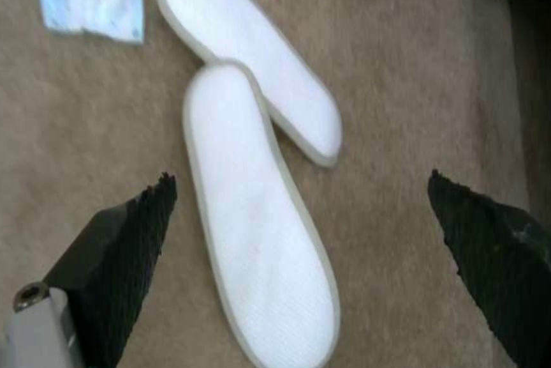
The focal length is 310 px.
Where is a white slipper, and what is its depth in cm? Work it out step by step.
Position in the image: (269, 258)
Opposite edges: (205, 238), (305, 207)
Apparent size = √((305 − 205)² + (238 − 207)²) = 105 px
Actual size ≈ 10.1 cm
Depth = focal length × actual size ÷ apparent size = 310 × 10.1 ÷ 105 = 29.8 cm
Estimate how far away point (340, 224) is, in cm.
39.8
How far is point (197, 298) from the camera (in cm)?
30.6
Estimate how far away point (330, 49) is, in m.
0.457
